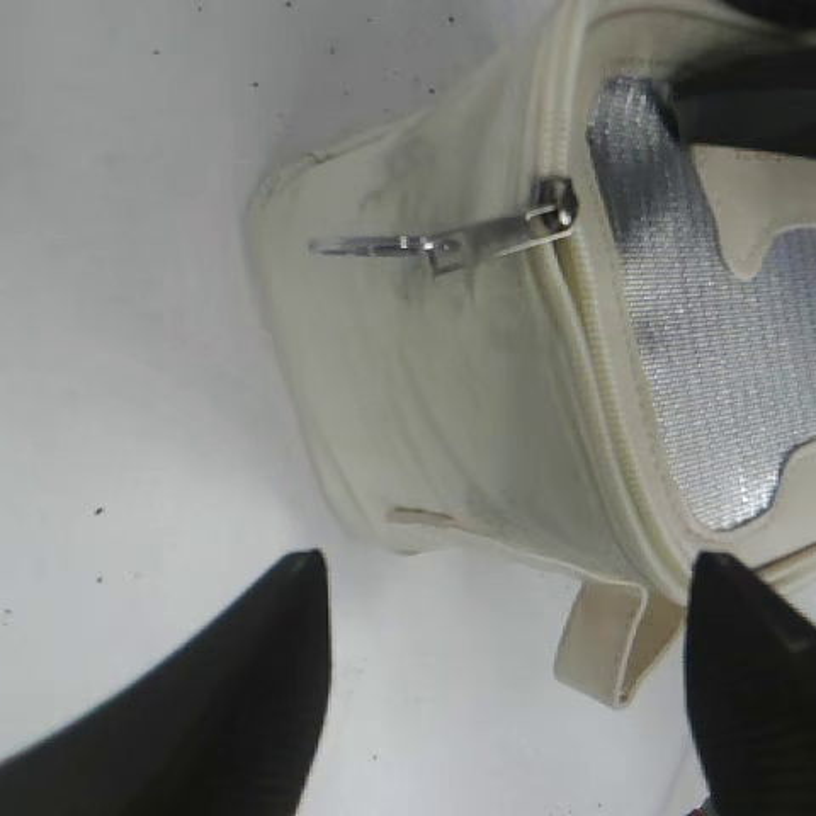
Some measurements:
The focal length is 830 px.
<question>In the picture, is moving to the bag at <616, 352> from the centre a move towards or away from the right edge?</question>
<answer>Towards.</answer>
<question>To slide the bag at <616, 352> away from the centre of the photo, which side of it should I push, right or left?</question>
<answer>Left.</answer>
